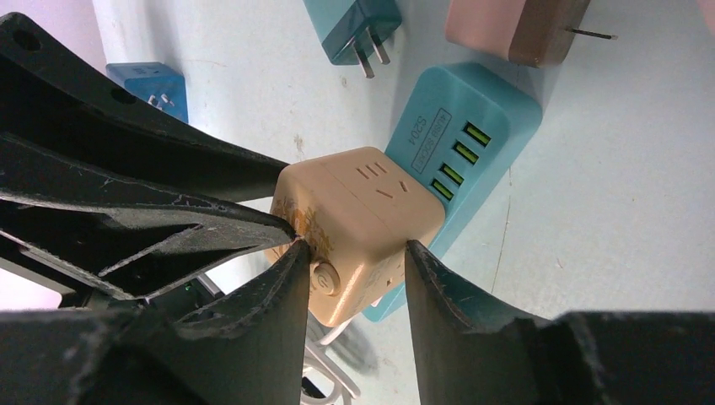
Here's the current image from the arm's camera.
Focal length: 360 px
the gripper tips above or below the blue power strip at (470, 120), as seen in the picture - below
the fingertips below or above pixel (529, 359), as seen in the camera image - above
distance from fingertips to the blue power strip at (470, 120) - 6.9 cm
